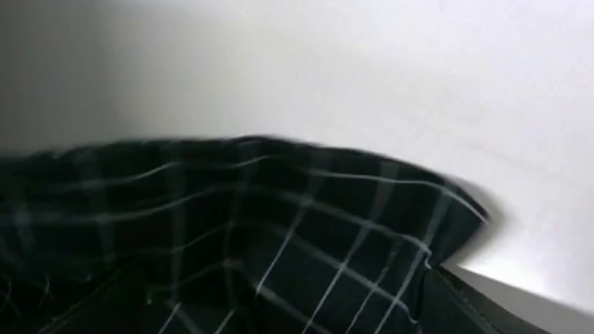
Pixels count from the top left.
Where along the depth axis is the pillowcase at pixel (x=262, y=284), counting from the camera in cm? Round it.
18 cm
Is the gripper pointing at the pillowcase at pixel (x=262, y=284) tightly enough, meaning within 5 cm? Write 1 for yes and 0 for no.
1
